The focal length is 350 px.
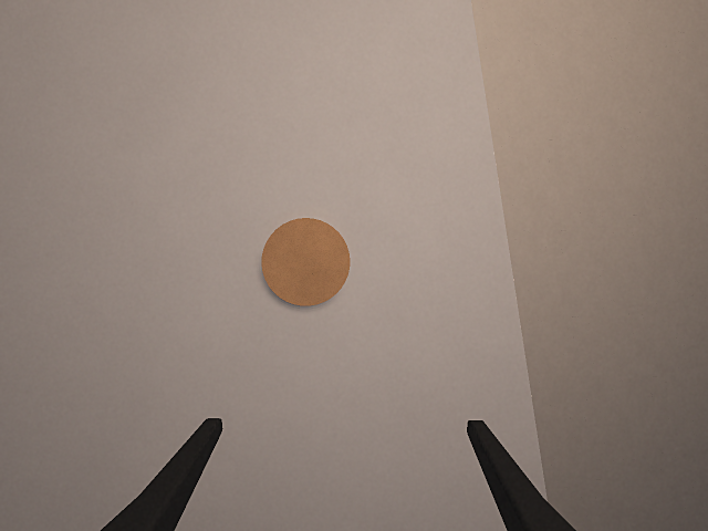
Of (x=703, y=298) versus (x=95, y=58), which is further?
(x=703, y=298)

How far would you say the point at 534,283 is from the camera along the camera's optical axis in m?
1.247

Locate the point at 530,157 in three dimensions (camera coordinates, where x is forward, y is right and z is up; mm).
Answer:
(1220, 618, 378)

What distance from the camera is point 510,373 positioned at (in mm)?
474

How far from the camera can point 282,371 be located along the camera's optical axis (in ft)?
1.333

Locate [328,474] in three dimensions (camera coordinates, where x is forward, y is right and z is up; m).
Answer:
(0.424, -0.032, -0.254)

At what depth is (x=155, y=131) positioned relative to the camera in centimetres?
36.6

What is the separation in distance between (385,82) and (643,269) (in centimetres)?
145.1

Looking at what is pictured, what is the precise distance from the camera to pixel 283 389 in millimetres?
408

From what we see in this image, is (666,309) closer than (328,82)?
No

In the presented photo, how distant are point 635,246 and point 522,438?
124.5cm

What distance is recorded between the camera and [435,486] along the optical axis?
0.457 metres

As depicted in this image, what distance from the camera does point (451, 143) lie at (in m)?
0.440

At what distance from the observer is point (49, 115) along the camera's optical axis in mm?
345

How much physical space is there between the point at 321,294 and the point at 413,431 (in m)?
0.216

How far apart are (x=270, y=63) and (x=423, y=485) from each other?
1.794ft

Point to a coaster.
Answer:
(305, 261)

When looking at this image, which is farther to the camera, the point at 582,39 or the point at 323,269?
the point at 582,39
